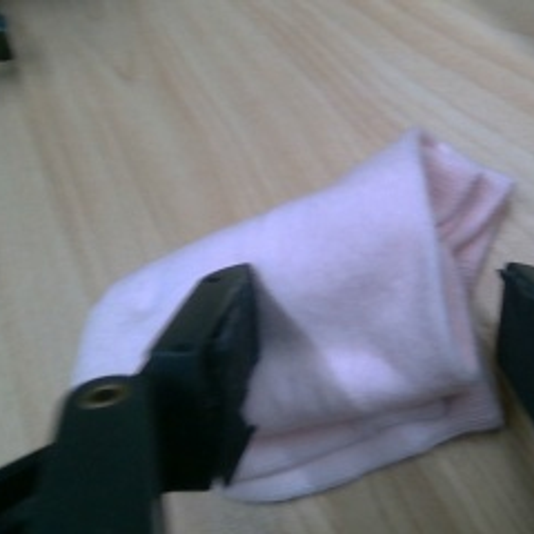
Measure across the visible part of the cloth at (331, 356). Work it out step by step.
Real size ≈ 5.8 cm
Endpoints: (259, 216), (386, 463)
Size in pixels = √((386 − 259)² + (463 − 216)²) = 278 px
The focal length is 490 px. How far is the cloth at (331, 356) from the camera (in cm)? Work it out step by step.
Depth = focal length × real size / size in pixels = 490 × 5.8 / 278 = 10.2 cm
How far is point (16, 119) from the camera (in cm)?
18.6
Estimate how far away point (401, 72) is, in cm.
15.3
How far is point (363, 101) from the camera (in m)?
0.151
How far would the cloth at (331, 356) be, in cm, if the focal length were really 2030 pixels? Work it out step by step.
Depth = focal length × real size / size in pixels = 2030 × 5.8 / 278 = 42.4 cm
